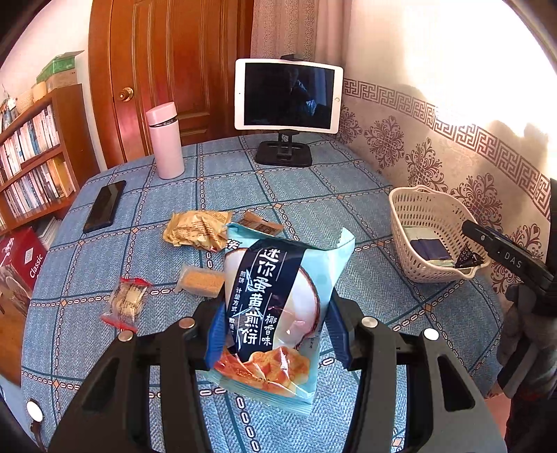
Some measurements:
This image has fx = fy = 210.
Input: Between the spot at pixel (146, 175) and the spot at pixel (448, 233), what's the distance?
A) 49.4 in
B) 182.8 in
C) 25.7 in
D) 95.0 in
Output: C
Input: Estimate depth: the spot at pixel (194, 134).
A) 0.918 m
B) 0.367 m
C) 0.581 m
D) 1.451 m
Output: A
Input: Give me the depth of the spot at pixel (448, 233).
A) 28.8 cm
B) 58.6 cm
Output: A
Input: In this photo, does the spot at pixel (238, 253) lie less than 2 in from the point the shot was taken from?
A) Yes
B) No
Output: B
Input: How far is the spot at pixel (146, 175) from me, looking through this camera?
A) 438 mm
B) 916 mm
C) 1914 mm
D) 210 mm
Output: A
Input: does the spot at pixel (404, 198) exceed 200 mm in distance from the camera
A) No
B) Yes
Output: B
